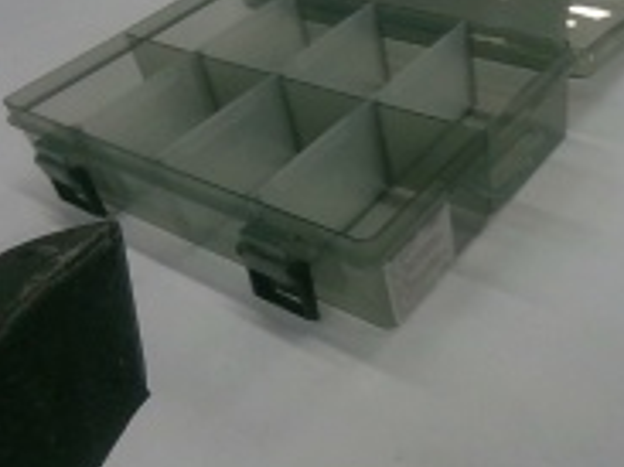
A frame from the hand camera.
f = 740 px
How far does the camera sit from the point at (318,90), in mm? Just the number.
289
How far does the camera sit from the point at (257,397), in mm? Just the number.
234
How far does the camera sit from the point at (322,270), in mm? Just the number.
239
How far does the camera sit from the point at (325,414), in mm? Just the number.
222
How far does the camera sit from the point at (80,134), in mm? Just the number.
299
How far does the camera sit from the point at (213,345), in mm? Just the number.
255
